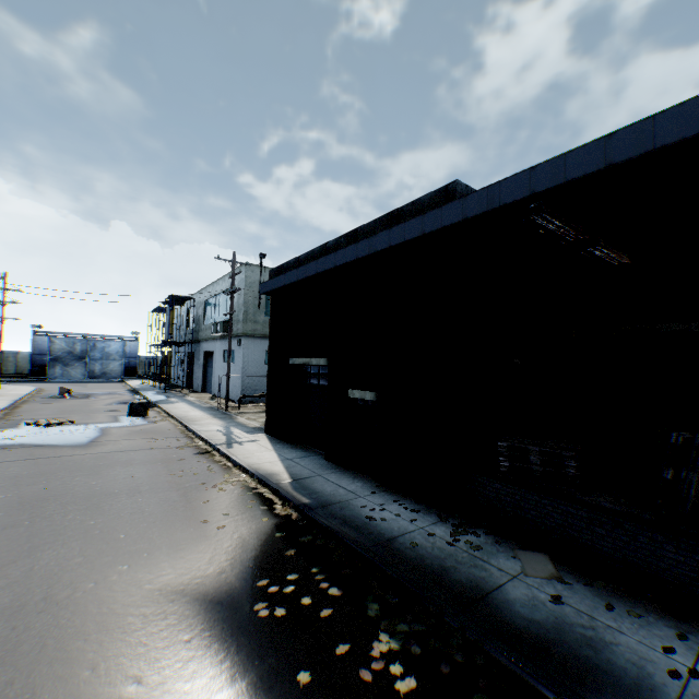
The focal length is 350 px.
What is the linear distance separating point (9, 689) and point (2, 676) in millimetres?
242

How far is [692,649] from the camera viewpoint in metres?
3.96

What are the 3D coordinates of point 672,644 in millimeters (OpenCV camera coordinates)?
(3705, 3391, 4012)

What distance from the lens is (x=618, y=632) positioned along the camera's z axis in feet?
13.7

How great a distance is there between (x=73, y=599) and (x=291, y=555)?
9.86 ft

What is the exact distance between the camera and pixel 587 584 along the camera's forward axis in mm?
5074

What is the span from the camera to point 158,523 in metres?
6.97

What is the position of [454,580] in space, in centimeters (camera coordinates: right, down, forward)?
(154, 337, 509)

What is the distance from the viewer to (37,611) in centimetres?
448

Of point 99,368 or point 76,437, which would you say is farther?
point 99,368

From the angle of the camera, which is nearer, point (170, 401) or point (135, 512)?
point (135, 512)

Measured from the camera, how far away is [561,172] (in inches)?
180

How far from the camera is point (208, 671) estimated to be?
3699mm

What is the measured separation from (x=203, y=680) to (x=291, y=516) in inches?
155

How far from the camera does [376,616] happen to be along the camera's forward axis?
15.0 ft

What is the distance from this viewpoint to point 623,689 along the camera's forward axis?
11.2 ft

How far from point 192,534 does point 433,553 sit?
4408 millimetres

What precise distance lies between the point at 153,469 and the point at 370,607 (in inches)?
328

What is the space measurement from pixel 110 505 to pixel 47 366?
49.7m

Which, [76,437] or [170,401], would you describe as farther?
[170,401]

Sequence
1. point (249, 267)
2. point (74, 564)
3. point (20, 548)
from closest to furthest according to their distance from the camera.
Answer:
point (74, 564)
point (20, 548)
point (249, 267)

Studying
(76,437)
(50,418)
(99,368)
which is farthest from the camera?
(99,368)

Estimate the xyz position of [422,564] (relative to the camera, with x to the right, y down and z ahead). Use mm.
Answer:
(1141, 3370, 5488)
